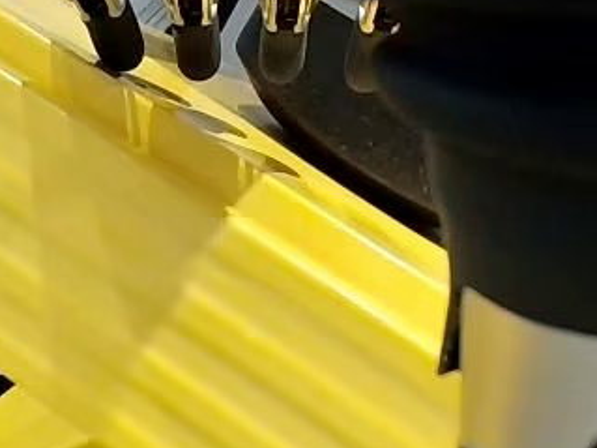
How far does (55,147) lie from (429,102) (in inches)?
2.66

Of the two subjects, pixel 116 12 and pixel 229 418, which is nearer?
pixel 229 418

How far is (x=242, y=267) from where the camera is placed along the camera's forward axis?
0.317ft

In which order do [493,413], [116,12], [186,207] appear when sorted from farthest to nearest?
[116,12] > [186,207] > [493,413]

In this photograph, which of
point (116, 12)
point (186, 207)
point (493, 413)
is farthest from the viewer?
point (116, 12)

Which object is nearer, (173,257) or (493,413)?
(493,413)

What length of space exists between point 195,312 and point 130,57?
9.0 centimetres

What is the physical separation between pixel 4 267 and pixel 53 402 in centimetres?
2.6

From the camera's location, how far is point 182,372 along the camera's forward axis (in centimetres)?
10.0

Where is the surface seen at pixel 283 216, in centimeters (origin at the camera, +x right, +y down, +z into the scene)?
(-0.3, -0.1, 9.9)

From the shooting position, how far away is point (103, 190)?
9.7cm

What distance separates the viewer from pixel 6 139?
0.319 ft

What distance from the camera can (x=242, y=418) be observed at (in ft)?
0.328

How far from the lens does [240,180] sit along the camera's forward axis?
0.100 metres

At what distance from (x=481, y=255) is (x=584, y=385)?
0.052 feet

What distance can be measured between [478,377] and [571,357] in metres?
0.011

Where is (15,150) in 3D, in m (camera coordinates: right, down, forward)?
(-0.049, -0.013, 0.097)

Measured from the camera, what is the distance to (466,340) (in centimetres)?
6.9

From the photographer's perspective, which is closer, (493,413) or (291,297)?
(493,413)

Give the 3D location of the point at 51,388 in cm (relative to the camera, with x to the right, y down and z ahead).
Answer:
(-4.5, 3.0, 10.3)

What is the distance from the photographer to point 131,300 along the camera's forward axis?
9.9 centimetres

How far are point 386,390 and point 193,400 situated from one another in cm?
3.2

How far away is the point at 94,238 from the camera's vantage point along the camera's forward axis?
0.098 metres
